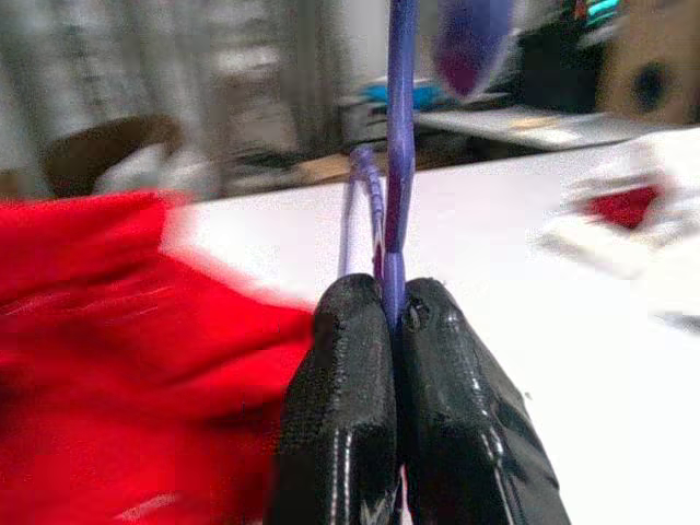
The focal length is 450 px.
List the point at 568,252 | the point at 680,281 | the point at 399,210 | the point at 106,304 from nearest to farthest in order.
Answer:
the point at 399,210 → the point at 106,304 → the point at 680,281 → the point at 568,252

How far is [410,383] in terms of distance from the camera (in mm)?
67

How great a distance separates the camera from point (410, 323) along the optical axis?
0.248ft

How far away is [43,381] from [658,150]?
0.511m

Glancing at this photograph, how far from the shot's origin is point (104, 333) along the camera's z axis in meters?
0.200

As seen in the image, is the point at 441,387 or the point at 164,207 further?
the point at 164,207

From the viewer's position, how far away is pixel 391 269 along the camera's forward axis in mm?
83

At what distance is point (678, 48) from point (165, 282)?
113.8cm

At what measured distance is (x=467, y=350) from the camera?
0.067 metres

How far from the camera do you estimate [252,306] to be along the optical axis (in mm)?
219

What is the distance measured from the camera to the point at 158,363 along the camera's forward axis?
0.201 meters

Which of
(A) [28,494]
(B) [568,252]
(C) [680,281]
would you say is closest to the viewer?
(A) [28,494]

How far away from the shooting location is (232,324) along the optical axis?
0.689 feet

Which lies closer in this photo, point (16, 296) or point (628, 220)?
point (16, 296)

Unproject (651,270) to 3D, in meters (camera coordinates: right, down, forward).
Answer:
(0.249, 0.008, 0.367)

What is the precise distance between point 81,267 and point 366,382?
0.618 feet

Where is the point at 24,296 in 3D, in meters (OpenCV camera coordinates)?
(-0.141, 0.015, 0.190)

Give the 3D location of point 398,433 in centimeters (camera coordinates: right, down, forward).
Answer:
(0.7, 2.6, 6.7)

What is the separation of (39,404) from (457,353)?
19.2 centimetres

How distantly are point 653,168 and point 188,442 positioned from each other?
0.459 m

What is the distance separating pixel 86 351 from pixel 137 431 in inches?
1.68

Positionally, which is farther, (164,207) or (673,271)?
(673,271)

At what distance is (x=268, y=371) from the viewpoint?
196 mm
